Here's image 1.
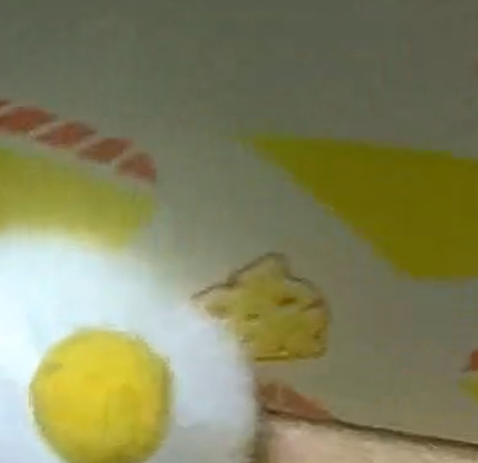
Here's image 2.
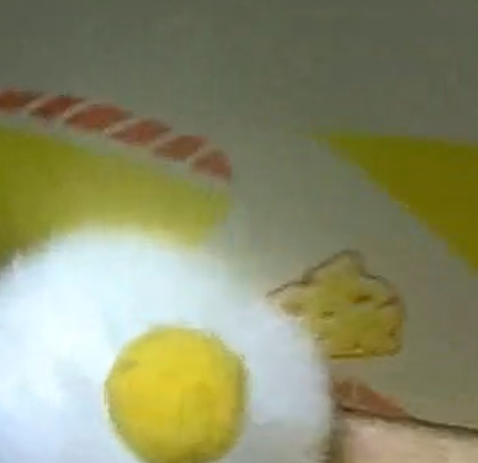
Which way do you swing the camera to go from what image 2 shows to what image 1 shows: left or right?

right

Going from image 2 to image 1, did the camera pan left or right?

right

